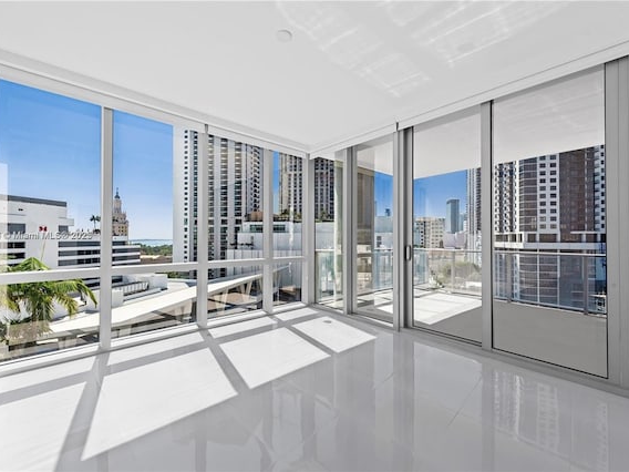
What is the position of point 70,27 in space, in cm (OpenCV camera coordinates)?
(-179, -153, 226)

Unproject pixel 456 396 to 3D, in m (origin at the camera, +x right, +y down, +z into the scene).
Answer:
(1.09, 1.23, 2.46)

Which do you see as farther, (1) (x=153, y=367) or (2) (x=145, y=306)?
(2) (x=145, y=306)

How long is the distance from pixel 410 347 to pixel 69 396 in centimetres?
314

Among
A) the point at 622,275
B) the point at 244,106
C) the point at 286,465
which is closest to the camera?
the point at 286,465

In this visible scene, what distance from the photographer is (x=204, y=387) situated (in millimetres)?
2529

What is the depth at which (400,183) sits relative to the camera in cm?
409

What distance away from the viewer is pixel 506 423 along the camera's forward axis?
6.94ft

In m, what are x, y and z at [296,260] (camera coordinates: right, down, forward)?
(-0.31, 0.42, 5.32)

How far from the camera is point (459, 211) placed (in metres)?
3.67

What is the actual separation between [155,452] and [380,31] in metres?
3.15

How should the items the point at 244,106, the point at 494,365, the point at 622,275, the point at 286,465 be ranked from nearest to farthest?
the point at 286,465, the point at 622,275, the point at 494,365, the point at 244,106

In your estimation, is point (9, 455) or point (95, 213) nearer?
point (9, 455)

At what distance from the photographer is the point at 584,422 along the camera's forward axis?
2.13m

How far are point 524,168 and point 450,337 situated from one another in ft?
6.44

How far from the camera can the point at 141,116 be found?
3614mm

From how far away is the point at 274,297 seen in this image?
5.07 metres

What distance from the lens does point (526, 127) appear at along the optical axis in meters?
3.25

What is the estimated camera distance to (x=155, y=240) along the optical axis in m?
3.77

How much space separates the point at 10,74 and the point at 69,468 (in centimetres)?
311

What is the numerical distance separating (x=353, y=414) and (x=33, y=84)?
3880mm

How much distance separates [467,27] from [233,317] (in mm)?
4172
